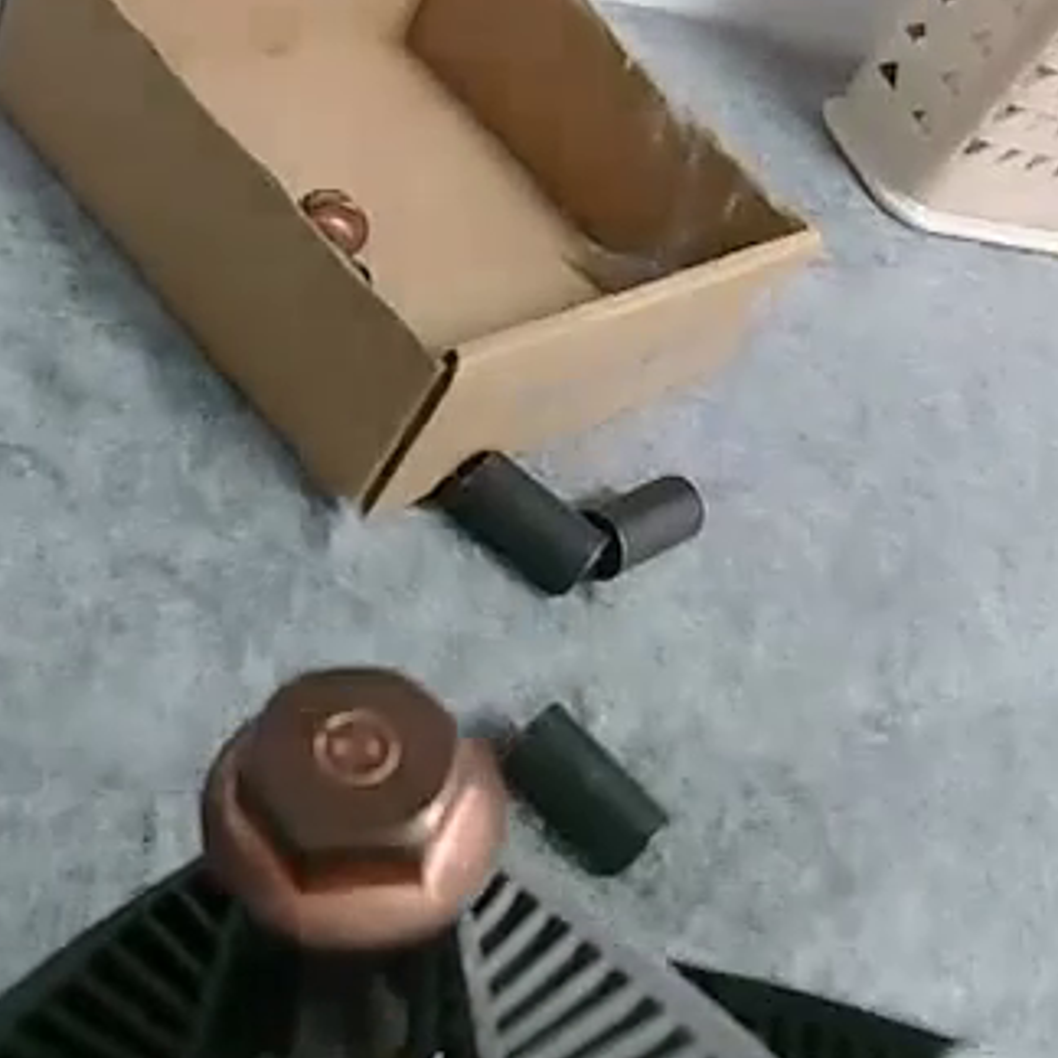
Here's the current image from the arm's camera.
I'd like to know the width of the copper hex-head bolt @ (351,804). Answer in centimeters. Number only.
2.1
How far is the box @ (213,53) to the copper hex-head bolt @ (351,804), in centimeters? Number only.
35.2
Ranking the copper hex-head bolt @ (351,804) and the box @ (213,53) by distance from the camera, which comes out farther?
box
